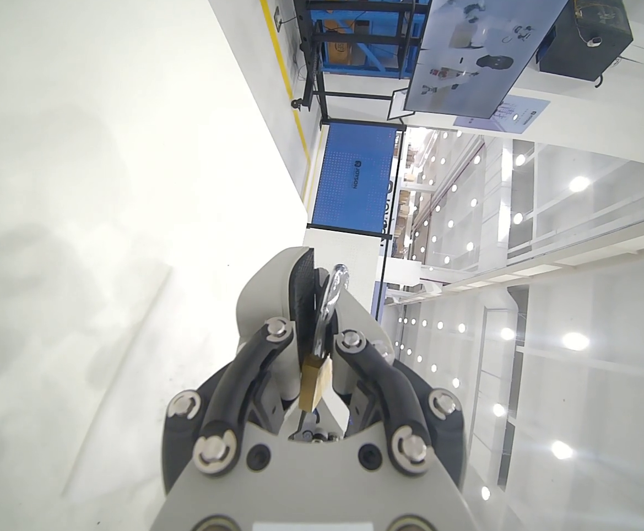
Question: How much distance separates the camera from pixel 97,354 (feet)? Tell me briefly.
Answer: The distance from the camera to pixel 97,354 is 0.6 feet.

Question: is pixel 66,228 more distant from the lens than pixel 252,148
Reply YES or NO.
Answer: NO

Question: Along the viewing direction, how far away is pixel 559,98 (feet)? Tell me briefly.
Answer: From where the picture was taken, pixel 559,98 is about 8.3 feet away.

Question: What's the camera's distance to pixel 460,268 (feet)? Tell me briefly.
Answer: The camera sees pixel 460,268 at a depth of 19.3 feet.

Question: At what distance from the camera does pixel 589,395 appear (feet)? Tell me briefly.
Answer: Measured from the camera, pixel 589,395 is 9.9 feet away.

Question: How much distance separates the camera from pixel 469,129 (feet)? Tell me briefly.
Answer: Looking through the camera, pixel 469,129 is about 10.6 feet away.

